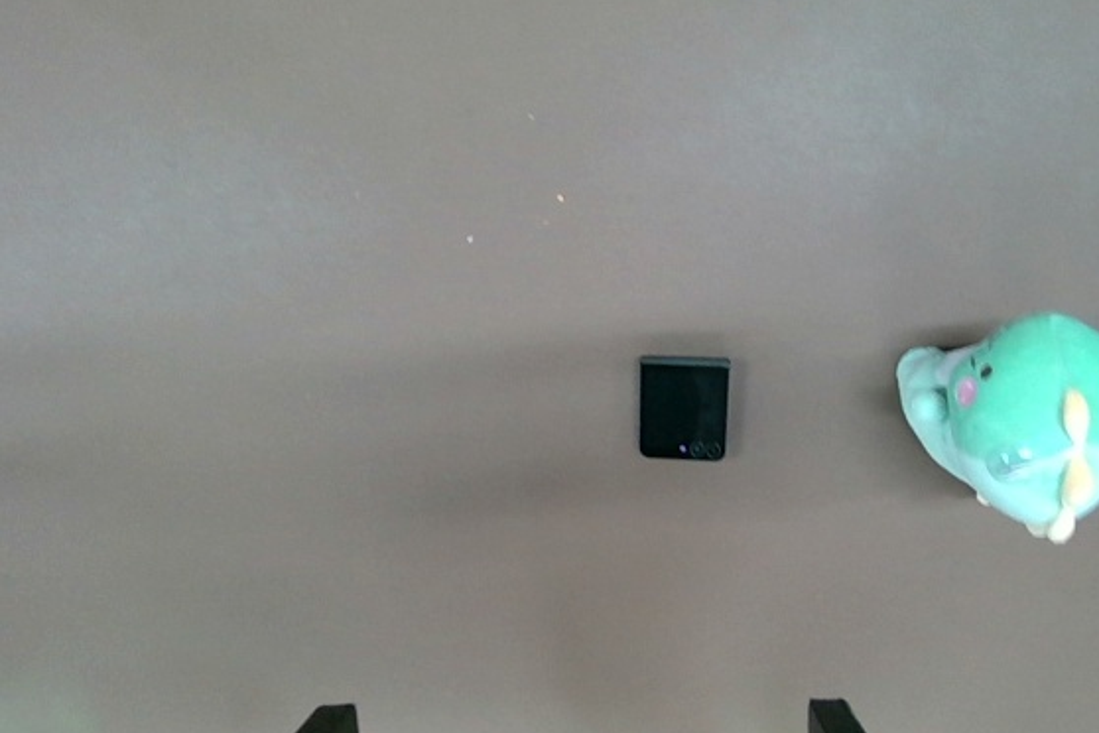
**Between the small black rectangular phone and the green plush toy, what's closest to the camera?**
the green plush toy

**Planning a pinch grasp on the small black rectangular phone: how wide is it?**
70 mm

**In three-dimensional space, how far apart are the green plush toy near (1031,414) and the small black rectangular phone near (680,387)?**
266 mm

